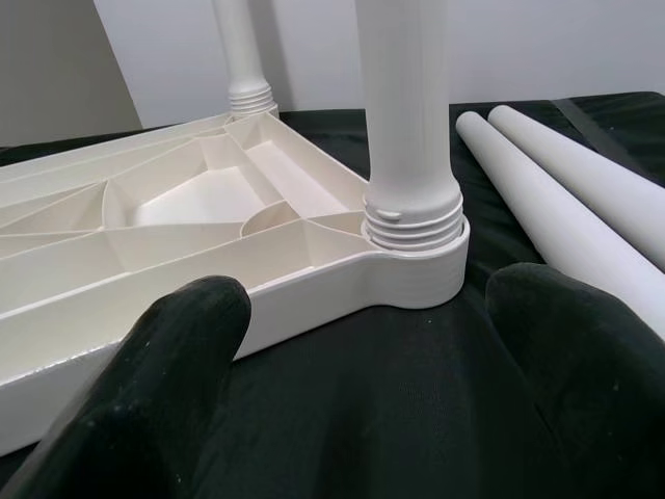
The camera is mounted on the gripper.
Q: What's the distance from my viewpoint to point 202,188?
A: Roughly 36.3 centimeters
Q: distance camera point 139,377
A: Roughly 6.0 centimeters
Q: Tell me the distance between the camera and point 196,145.
A: Roughly 38.3 centimeters
Q: Estimate depth: point 361,301.
A: Roughly 21.0 centimeters
Q: Could you estimate how far point 605,369 is from the camera?
A: Roughly 6.4 centimeters
Q: Which one is closer to the lens, point 236,202 or point 565,115, in this image?
A: Point 236,202
